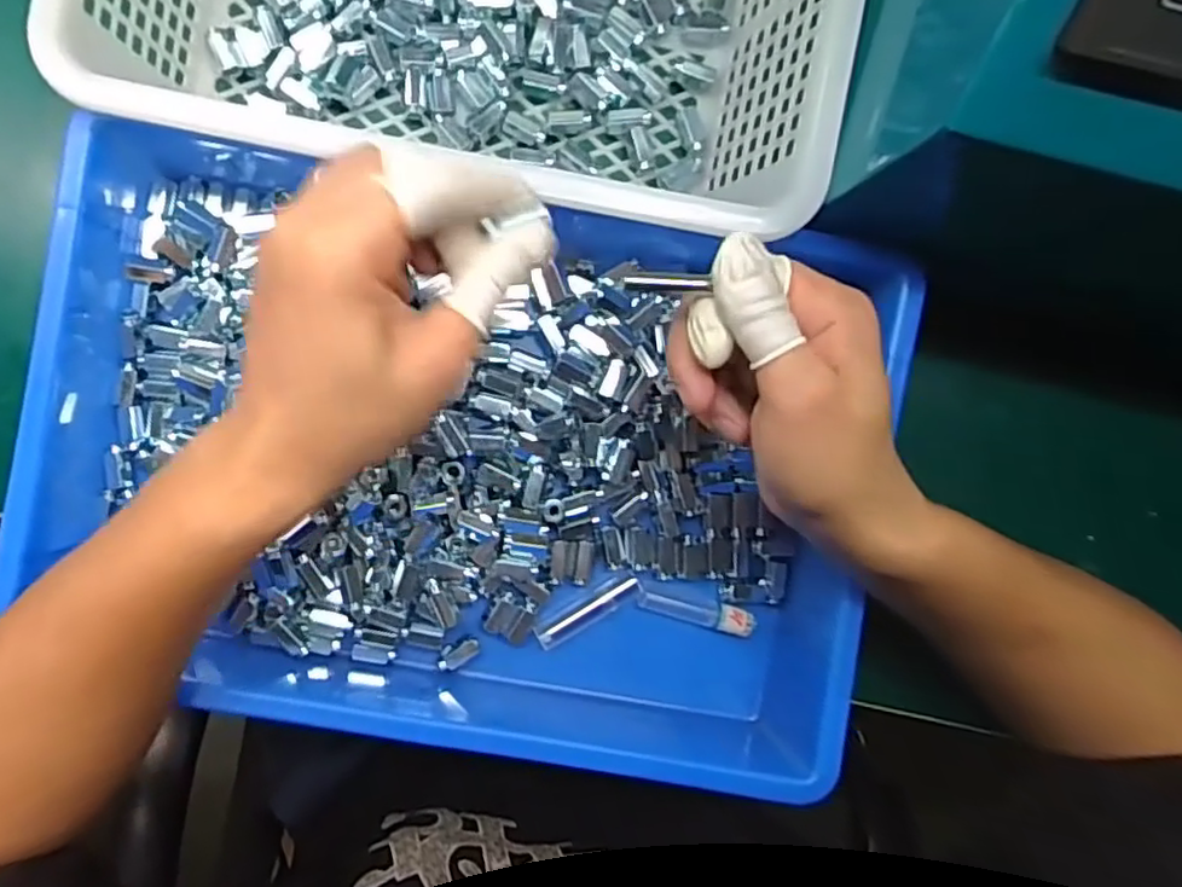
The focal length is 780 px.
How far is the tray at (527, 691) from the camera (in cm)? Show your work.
Edges: (12, 465), (866, 603)
Real size ≈ 40.1 cm
Size in pixels = √((866 − 12)² + (603 − 465)²) = 865 px
Depth = focal length × real size / size in pixels = 780 × 40.1 / 865 = 36.2 cm
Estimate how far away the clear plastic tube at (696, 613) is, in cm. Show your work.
Edges: (638, 594), (754, 627)
Real size ≈ 6.0 cm
Size in pixels = √((754 − 638)² + (627 − 594)²) = 121 px
Depth = focal length × real size / size in pixels = 780 × 6.0 / 121 = 38.7 cm
